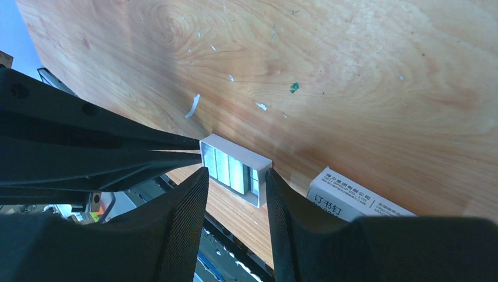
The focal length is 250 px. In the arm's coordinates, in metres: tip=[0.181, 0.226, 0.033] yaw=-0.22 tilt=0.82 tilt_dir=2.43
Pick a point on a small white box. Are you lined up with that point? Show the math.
Small white box: pixel (237, 167)
Spot straight below the gripper: (244, 168)
Offset right in the picture ≈ -0.006 m
Offset up in the picture ≈ -0.002 m
Picture right, in the arm's axes = (cos(yaw), sin(yaw)) = (cos(-0.22), sin(-0.22)) = (0.976, -0.218)
Picture up, in the arm's axes = (-sin(yaw), cos(yaw)) = (0.218, 0.976)
Move = offset right · picture right + offset up · picture up = -0.006 · (0.976, -0.218) + (-0.002) · (0.218, 0.976) = (-0.006, -0.001) m
New position = tip + move = (0.181, 0.226) + (-0.006, -0.001) = (0.175, 0.225) m
Distance to move = √((-0.006)² + (-0.001)²) = 0.006 m
Lined up (within 0.02 m)? 0.006 < 0.02, so yes
